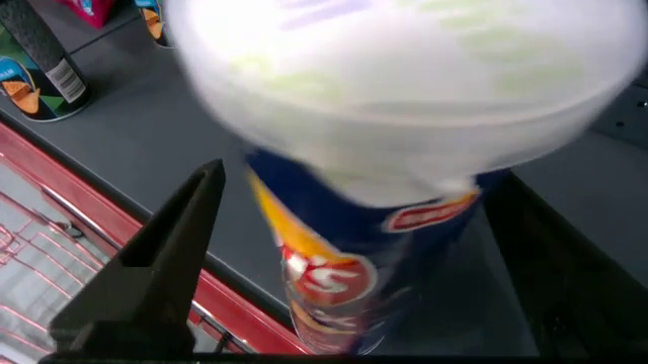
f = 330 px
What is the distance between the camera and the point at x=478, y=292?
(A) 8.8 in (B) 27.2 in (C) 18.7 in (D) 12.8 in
(A)
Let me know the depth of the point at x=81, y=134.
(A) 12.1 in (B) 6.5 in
(A)
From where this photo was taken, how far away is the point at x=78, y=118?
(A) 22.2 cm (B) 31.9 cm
(B)
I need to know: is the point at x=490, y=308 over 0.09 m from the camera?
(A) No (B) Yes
(B)
